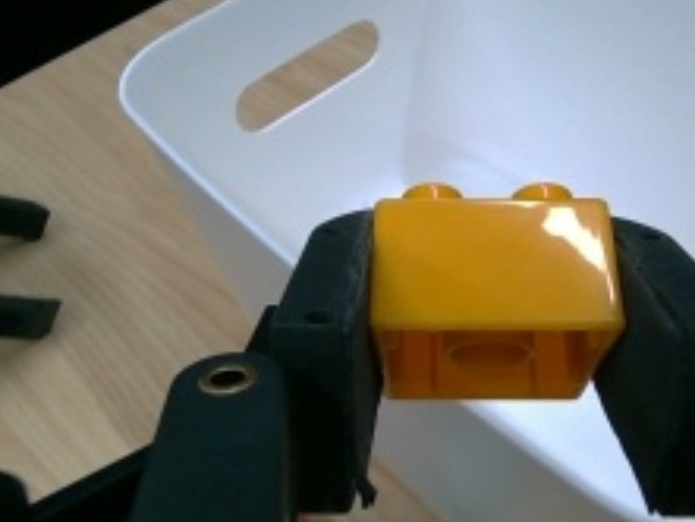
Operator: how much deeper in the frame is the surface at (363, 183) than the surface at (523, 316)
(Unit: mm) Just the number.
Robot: 284
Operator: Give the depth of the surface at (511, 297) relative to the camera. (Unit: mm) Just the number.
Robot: 90
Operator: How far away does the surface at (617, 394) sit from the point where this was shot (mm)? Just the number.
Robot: 89
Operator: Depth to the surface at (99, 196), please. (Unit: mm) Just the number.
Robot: 450
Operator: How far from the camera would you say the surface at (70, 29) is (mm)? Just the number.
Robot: 826
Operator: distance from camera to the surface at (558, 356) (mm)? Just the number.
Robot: 93
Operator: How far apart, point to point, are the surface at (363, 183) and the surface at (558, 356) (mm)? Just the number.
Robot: 286
